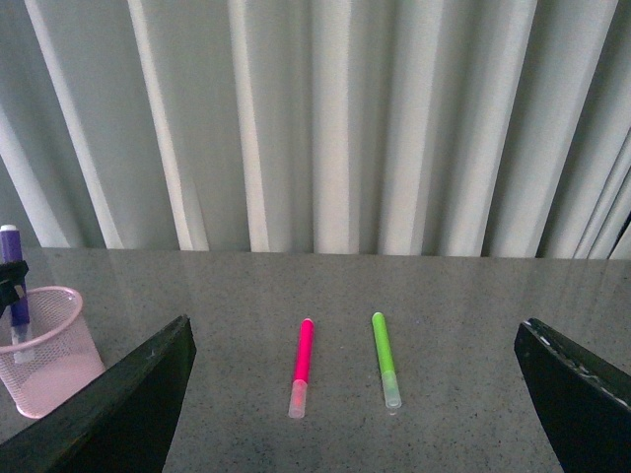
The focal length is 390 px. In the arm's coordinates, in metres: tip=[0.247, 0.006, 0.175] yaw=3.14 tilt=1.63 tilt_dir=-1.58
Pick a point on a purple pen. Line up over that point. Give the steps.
Purple pen: pixel (10, 234)
Spot straight below the gripper: below the picture
Gap right in the picture ≈ -0.277 m
Gap up in the picture ≈ 0.227 m
Picture right, in the arm's axes = (cos(yaw), sin(yaw)) = (cos(3.14), sin(3.14)) = (-1.000, 0.002)
Picture up, in the arm's axes = (-sin(yaw), cos(yaw)) = (-0.002, -1.000)
Move = gap right × picture right + gap up × picture up = -0.277 × (-1.000, 0.002) + 0.227 × (-0.002, -1.000) = (0.277, -0.228) m
Target = tip + move = (0.247, 0.006) + (0.277, -0.228) = (0.524, -0.222) m
Distance to move = √(0.277² + (-0.228)²) = 0.359 m
Lined up before the move (within 0.02 m)? 0.359 ≥ 0.02, so no
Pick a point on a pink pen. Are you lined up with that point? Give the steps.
Pink pen: pixel (306, 342)
Spot straight below the gripper: below the picture
Gap right in the picture ≈ -0.025 m
Gap up in the picture ≈ 0.276 m
Picture right, in the arm's axes = (cos(yaw), sin(yaw)) = (cos(3.14), sin(3.14)) = (-1.000, 0.002)
Picture up, in the arm's axes = (-sin(yaw), cos(yaw)) = (-0.002, -1.000)
Move = gap right × picture right + gap up × picture up = -0.025 × (-1.000, 0.002) + 0.276 × (-0.002, -1.000) = (0.024, -0.276) m
Target = tip + move = (0.247, 0.006) + (0.024, -0.276) = (0.271, -0.270) m
Distance to move = √(0.024² + (-0.276)²) = 0.277 m
Lined up (within 0.02 m)? 0.277 ≥ 0.02, so no
